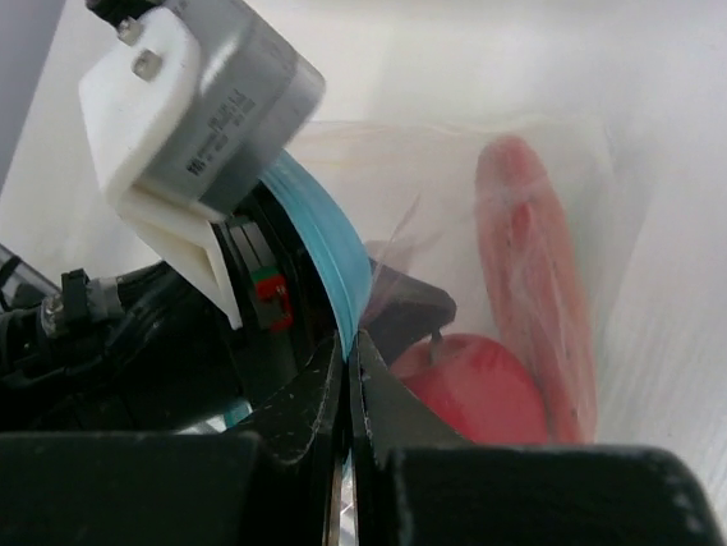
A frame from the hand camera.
What's the depth of the red round fruit located at (x=475, y=388) in this frame?
(A) 37.9cm
(B) 56.5cm
(C) 25.4cm
(C) 25.4cm
please estimate depth for the spot at (x=199, y=97)
(A) 9.8cm
(B) 18.5cm
(A) 9.8cm
How big is the depth gap between the spot at (x=376, y=90) and the spot at (x=461, y=267)?
(A) 3.7cm
(B) 2.6cm
(C) 1.8cm
(D) 5.3cm
(D) 5.3cm
The spot at (x=219, y=238) — depth?
(A) 7.2cm
(B) 26.4cm
(C) 13.8cm
(C) 13.8cm
Which one is more distant from the lens: the spot at (x=696, y=445) or the spot at (x=473, y=156)?
(A) the spot at (x=473, y=156)
(B) the spot at (x=696, y=445)
(A) the spot at (x=473, y=156)
The spot at (x=666, y=338) — depth?
(A) 25.0cm
(B) 17.0cm
(A) 25.0cm
